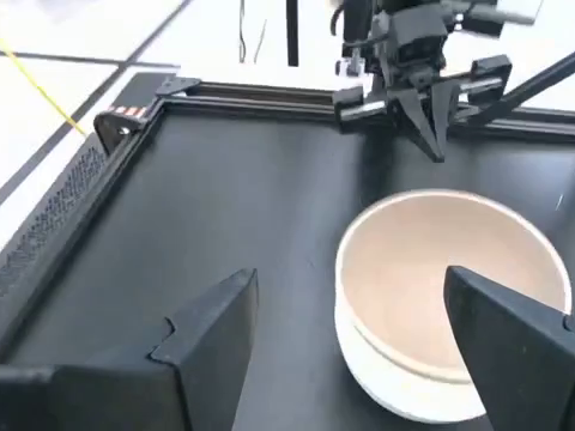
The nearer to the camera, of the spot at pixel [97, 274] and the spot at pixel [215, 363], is the spot at pixel [215, 363].
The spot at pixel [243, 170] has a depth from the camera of 58.2cm.
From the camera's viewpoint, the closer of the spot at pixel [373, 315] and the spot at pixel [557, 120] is the spot at pixel [373, 315].
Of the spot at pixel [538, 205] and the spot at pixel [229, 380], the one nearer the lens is the spot at pixel [229, 380].
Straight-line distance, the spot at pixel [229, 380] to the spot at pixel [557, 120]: 74.4cm.
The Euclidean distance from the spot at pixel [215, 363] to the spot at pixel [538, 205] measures 56.1cm.
